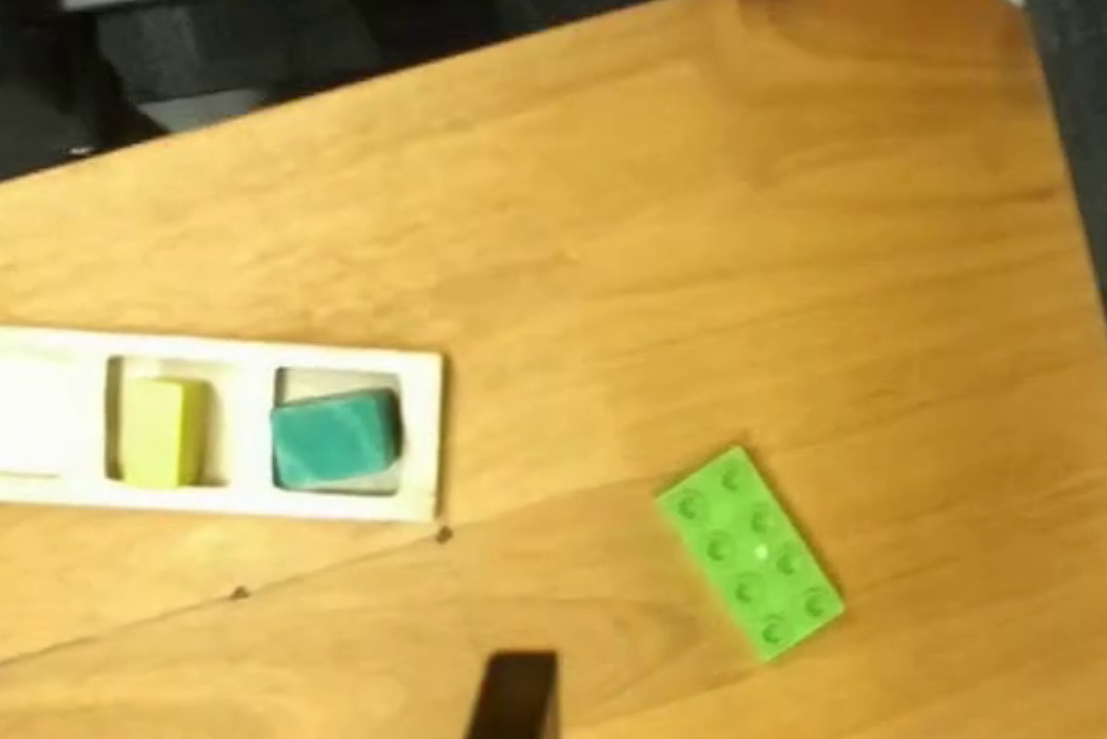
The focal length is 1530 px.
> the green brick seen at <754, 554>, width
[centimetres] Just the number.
3
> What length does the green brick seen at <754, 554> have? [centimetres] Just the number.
6
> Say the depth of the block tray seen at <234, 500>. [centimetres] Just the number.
47
